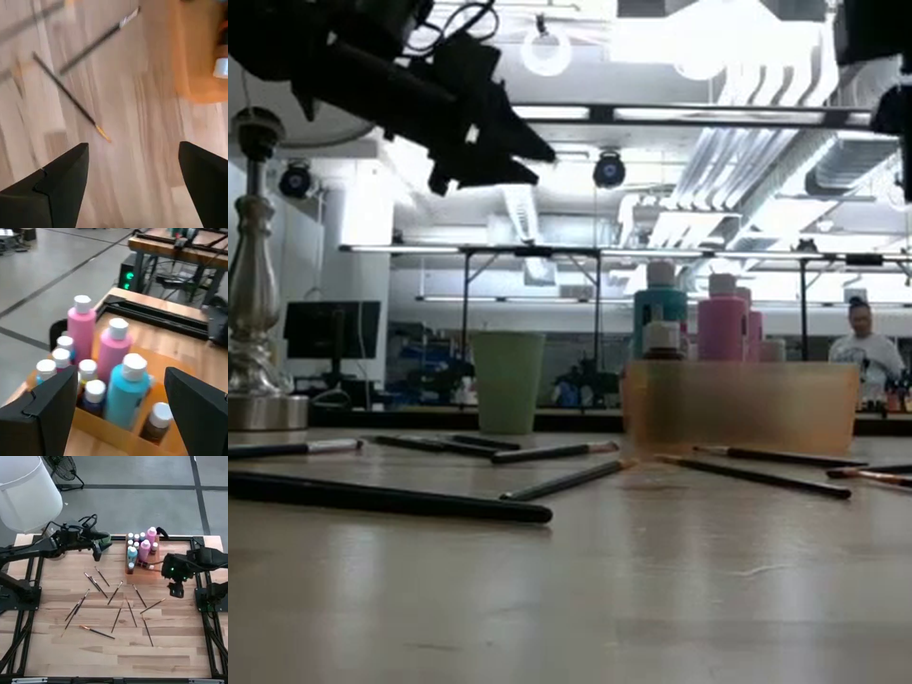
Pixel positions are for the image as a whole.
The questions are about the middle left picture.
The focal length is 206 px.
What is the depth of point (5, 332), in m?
1.809
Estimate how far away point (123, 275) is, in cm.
200.4
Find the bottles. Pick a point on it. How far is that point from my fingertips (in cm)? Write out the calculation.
Where the fingertips would meet: pixel (122, 379), depth ≈ 11.0 cm
Bottles: pixel (118, 414), depth ≈ 27.6 cm
Forward = object depth - fingertip depth = 27.6 - 11.0 = 16.6 cm
Right of the fingertips ≈ 1.0 cm
Down from the fingertips ≈ 7.6 cm
Total distance = √(forward² + right² + down²) = √(16.6² + 1.0² + 7.6²) = 18.3 cm
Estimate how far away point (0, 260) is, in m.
3.052
